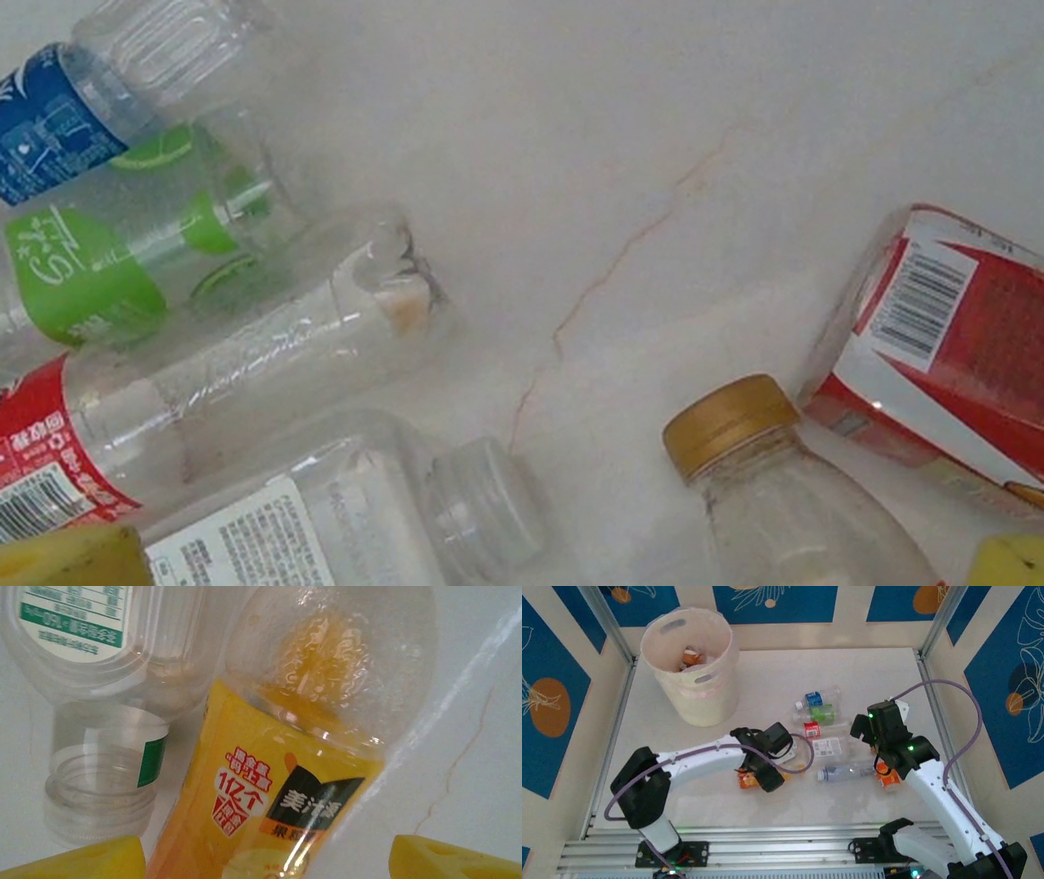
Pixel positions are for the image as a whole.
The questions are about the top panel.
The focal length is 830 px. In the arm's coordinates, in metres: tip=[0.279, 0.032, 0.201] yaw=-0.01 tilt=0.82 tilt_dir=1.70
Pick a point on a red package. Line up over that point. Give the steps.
Red package: pixel (1032, 361)
Where the gripper would land: (633, 570)
Gap right in the image ≈ 0.107 m
Gap up in the image ≈ 0.051 m
Image right, in the arm's axes = (cos(yaw), sin(yaw)) = (cos(-0.01), sin(-0.01)) = (1.000, -0.010)
Image up, in the arm's axes = (-sin(yaw), cos(yaw)) = (0.010, 1.000)
Move = gap right × image right + gap up × image up = 0.107 × (1.000, -0.010) + 0.051 × (0.010, 1.000) = (0.108, 0.050) m
Goal = tip + move = (0.279, 0.032) + (0.108, 0.050) = (0.387, 0.082) m
Distance to move = √(0.108² + 0.050²) = 0.119 m
Lined up to begin with (within 0.02 m)? 0.119 ≥ 0.02, so no
